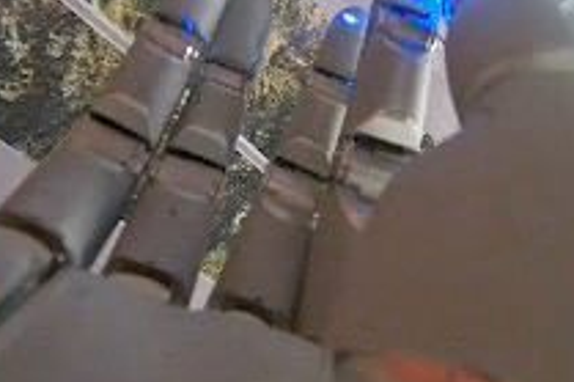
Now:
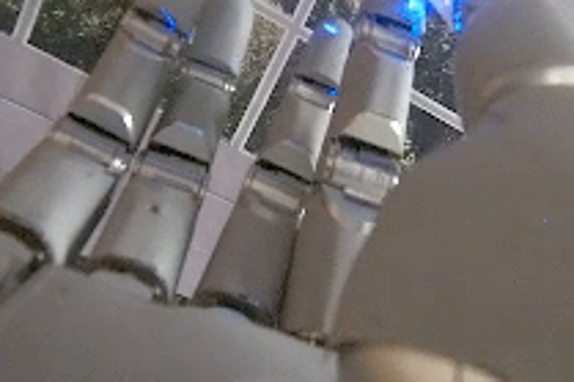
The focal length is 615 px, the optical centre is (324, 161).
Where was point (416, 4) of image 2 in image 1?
moved
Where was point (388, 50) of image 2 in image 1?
moved
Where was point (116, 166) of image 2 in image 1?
moved
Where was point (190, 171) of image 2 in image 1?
moved
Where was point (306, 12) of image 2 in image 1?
hidden
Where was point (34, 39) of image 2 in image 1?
out of view
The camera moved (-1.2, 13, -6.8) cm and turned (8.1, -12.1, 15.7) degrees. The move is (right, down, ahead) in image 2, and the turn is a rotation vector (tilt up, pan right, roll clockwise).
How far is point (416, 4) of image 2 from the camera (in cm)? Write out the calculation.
Same point in image 1: it moved, so can't triangulate
Depth ≈ 13.2 cm
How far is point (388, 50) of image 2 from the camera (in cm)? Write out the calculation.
Same point in image 1: it moved, so can't triangulate
Depth ≈ 12.7 cm
